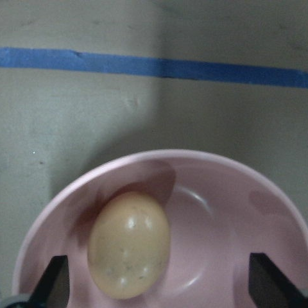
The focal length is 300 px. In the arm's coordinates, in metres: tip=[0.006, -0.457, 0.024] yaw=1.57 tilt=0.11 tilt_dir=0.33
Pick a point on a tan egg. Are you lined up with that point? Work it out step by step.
Tan egg: pixel (128, 243)
Spot straight below the gripper: (156, 261)
Error right in the picture ≈ -0.015 m
Error up in the picture ≈ 0.017 m
Picture right, in the arm's axes = (cos(yaw), sin(yaw)) = (cos(1.57), sin(1.57)) = (0.001, 1.000)
Picture up, in the arm's axes = (-sin(yaw), cos(yaw)) = (-1.000, 0.001)
Move = error right * picture right + error up * picture up = -0.015 * (0.001, 1.000) + 0.017 * (-1.000, 0.001) = (-0.017, -0.015) m
Target = tip + move = (0.006, -0.457) + (-0.017, -0.015) = (-0.011, -0.472) m
Distance to move = sqrt((-0.017)^2 + (-0.015)^2) = 0.023 m
Lined up (within 0.02 m)? 0.023 >= 0.02, so no
